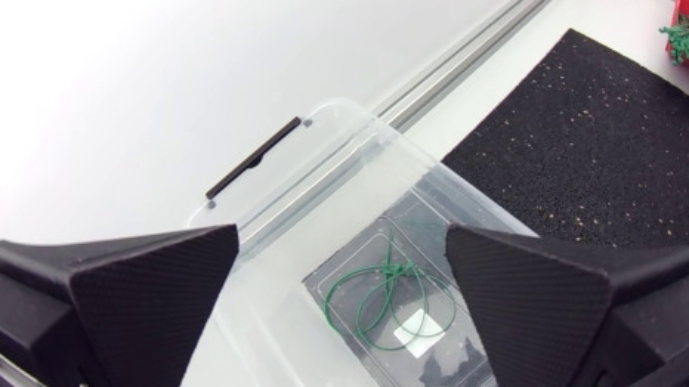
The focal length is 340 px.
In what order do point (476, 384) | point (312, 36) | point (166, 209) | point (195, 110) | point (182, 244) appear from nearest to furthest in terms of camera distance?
point (182, 244) < point (476, 384) < point (195, 110) < point (312, 36) < point (166, 209)

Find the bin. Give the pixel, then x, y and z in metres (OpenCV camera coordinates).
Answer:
(326, 161), at (-0.025, -0.043, 0.458)

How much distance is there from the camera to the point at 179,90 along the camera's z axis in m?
0.31

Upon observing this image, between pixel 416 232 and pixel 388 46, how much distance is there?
252 mm

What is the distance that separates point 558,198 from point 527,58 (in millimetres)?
268

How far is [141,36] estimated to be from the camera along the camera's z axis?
24.8cm

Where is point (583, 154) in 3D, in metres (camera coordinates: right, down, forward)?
(0.304, -0.038, 0.347)

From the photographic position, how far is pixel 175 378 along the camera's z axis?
0.07 metres

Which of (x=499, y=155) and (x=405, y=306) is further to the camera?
(x=499, y=155)

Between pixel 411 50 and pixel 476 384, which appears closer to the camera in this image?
pixel 476 384

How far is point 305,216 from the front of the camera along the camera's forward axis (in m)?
0.46

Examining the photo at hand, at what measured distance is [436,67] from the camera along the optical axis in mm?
474

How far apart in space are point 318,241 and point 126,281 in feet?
1.24

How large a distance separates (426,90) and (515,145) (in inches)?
5.98

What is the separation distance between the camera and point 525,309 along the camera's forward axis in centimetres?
6.6

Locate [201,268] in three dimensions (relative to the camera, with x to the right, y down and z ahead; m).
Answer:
(-0.039, 0.022, 0.085)

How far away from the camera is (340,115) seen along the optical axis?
0.919 feet

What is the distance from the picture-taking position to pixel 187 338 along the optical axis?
0.08 m
